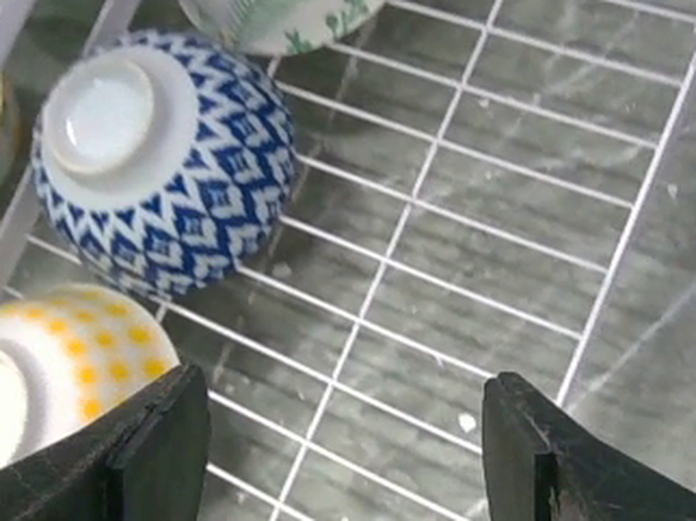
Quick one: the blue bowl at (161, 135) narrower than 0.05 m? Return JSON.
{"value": false}
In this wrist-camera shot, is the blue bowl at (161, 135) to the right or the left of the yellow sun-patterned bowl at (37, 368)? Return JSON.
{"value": "right"}
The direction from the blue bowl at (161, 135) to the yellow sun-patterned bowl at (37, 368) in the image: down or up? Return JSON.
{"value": "down"}
